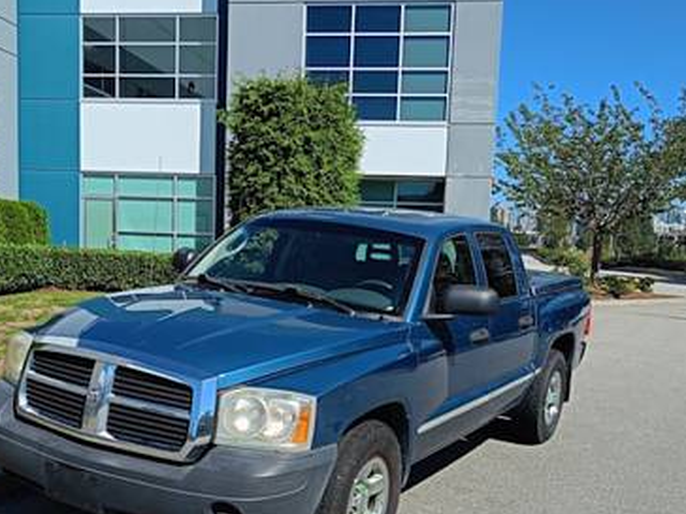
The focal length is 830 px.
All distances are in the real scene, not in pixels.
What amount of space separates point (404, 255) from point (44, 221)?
61.8ft

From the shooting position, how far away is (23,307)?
43.2ft

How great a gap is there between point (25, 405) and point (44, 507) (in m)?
1.12

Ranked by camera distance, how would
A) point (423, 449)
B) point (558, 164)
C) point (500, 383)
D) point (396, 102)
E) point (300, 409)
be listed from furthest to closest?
point (558, 164), point (396, 102), point (500, 383), point (423, 449), point (300, 409)

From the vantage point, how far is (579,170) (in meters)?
26.7

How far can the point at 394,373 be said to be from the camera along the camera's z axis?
13.5 feet

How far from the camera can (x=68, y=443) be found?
3660 millimetres

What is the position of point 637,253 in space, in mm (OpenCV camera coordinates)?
(21159, -189, 60820)

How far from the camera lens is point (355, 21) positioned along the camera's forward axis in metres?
22.3

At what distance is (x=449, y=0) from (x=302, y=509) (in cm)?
2002

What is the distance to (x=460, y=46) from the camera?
71.6ft

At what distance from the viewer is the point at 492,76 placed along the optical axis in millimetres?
21849

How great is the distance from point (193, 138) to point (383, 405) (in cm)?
1999

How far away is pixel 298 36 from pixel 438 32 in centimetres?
362

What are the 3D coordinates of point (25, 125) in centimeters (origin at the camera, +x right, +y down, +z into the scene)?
(-911, -378, 2363)

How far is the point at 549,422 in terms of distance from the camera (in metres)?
7.07

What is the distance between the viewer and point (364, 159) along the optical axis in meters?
22.3

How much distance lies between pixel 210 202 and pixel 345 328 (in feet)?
63.8

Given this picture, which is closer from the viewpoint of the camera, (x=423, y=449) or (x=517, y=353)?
(x=423, y=449)

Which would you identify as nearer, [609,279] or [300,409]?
[300,409]

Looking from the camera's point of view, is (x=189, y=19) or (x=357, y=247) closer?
(x=357, y=247)

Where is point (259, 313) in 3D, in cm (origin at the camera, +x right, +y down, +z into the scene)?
(-43, 29, 424)

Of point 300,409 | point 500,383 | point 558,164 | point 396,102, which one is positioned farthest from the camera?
point 558,164
